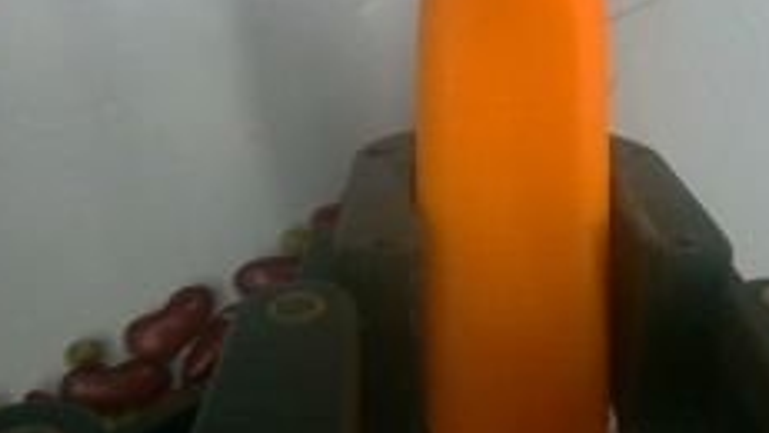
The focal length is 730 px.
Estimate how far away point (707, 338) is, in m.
0.07
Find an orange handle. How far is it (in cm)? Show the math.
Pixel: (514, 54)
Edge pixels: (421, 203), (607, 203)
Size in the image = 607 − 421 = 186 px
True size ≈ 2.0 cm
Depth = focal length × true size / size in the image = 730 × 2.0 / 186 = 7.8 cm
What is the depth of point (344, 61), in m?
0.13
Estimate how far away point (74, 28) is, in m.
0.12
